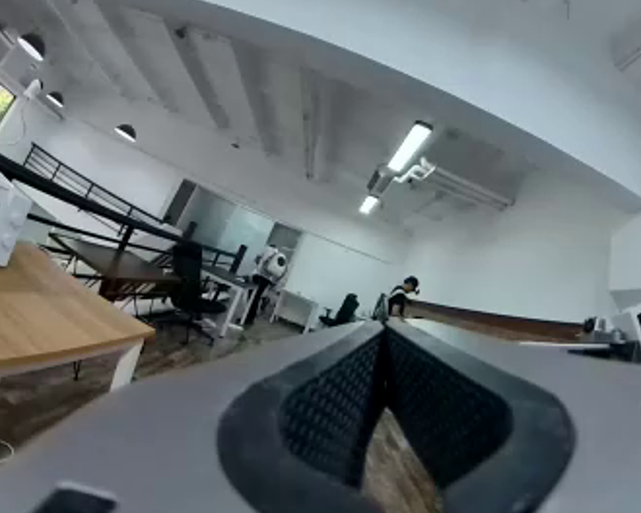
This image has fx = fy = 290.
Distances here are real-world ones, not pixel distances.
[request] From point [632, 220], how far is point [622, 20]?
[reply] about 1.41 metres
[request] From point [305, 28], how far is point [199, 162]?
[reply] about 6.27 metres
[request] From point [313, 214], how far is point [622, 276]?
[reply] about 5.81 metres
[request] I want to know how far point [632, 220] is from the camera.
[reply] about 1.25 metres
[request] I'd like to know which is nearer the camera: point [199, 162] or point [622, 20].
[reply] point [622, 20]
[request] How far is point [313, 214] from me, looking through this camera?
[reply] about 6.61 metres
